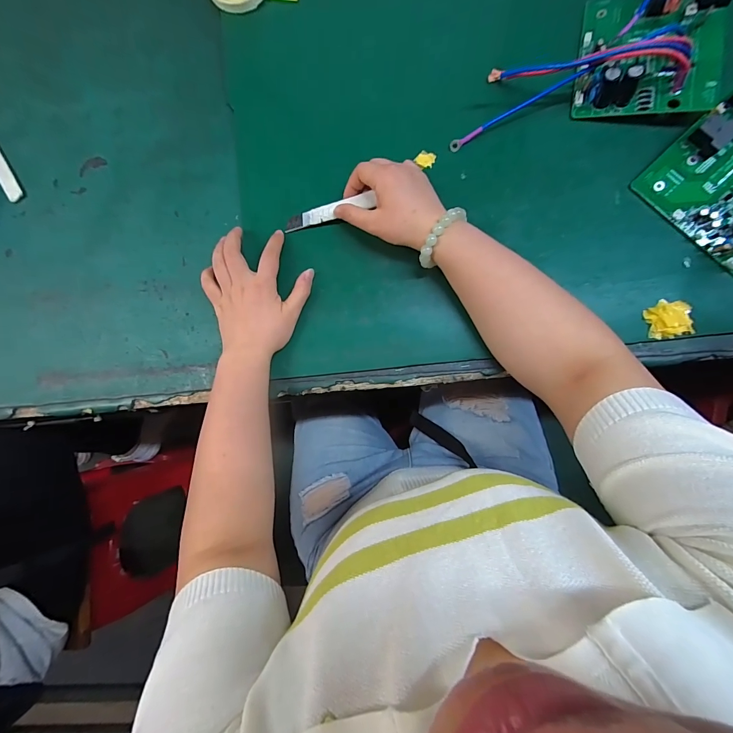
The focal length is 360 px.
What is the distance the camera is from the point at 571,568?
21.2 centimetres

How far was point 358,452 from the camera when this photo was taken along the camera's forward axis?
577 millimetres

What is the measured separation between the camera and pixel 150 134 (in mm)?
473

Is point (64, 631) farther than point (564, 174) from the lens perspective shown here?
Yes

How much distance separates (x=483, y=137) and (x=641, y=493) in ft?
1.341

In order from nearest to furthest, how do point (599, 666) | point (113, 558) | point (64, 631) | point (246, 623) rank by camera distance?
1. point (599, 666)
2. point (246, 623)
3. point (64, 631)
4. point (113, 558)

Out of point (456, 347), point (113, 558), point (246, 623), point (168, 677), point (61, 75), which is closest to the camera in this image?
point (168, 677)

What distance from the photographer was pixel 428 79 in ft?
1.466

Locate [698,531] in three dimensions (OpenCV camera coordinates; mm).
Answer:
(183, 91, 195)

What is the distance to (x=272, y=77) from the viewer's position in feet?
1.492

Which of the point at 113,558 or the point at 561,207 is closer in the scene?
the point at 561,207

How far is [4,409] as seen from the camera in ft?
1.500

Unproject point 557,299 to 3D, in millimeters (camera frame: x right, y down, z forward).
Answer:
(180, -63, 335)

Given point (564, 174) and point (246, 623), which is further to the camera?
point (564, 174)

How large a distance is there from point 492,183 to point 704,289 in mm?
266

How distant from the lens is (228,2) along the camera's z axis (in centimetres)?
46.5

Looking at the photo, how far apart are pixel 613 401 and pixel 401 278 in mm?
241

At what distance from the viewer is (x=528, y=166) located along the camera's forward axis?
42.0 cm

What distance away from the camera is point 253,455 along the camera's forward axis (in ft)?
1.180

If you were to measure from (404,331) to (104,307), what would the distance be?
1.260 ft

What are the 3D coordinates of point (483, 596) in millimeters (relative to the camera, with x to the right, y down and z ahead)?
(72, 140, 217)

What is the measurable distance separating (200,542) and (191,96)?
1.792 feet
